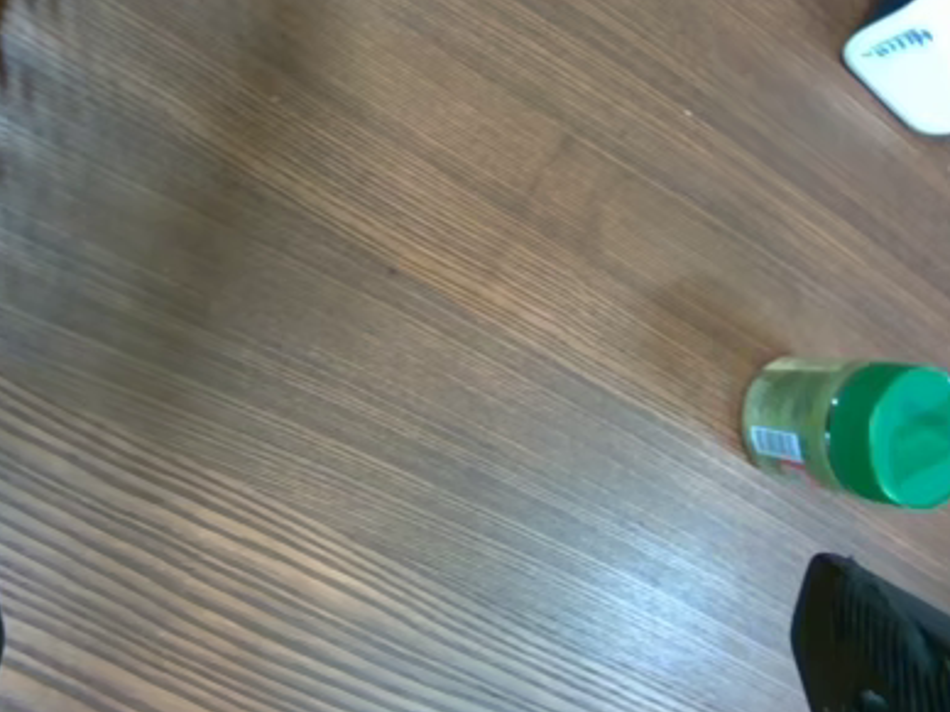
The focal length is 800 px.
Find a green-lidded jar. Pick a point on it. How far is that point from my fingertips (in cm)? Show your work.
Where the fingertips would meet: pixel (392, 600), depth ≈ 9.5 cm
Green-lidded jar: pixel (858, 426), depth ≈ 35.1 cm
Ahead = object depth − fingertip depth = 35.1 − 9.5 = 25.6 cm
Right of the fingertips ≈ 20.4 cm
Down from the fingertips ≈ 1.4 cm
Distance = √(ahead² + right² + down²) = √(25.6² + 20.4² + 1.4²) = 32.8 cm
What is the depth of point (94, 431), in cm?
32.9
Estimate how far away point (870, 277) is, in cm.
45.2
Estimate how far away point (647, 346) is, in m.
0.41
